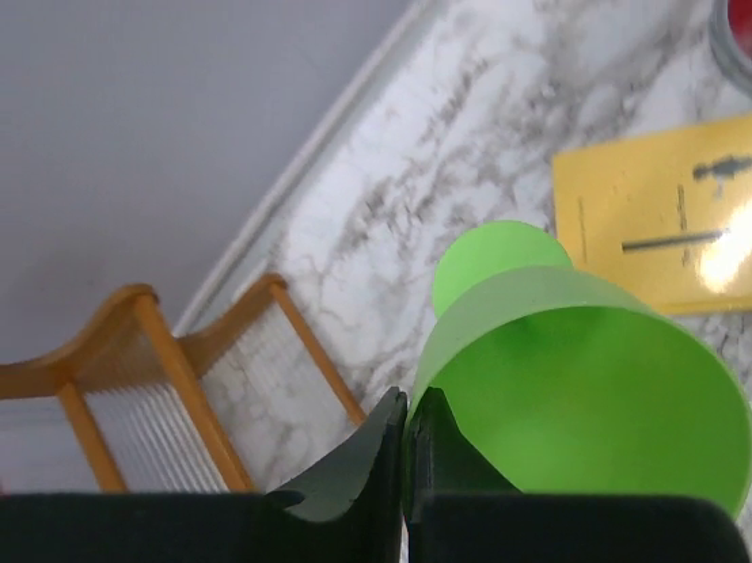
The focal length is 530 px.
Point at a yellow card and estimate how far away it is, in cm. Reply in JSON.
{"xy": [730, 213], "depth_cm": 40.3}
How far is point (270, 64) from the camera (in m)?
0.489
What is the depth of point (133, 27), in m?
0.394
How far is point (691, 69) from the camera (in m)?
0.431
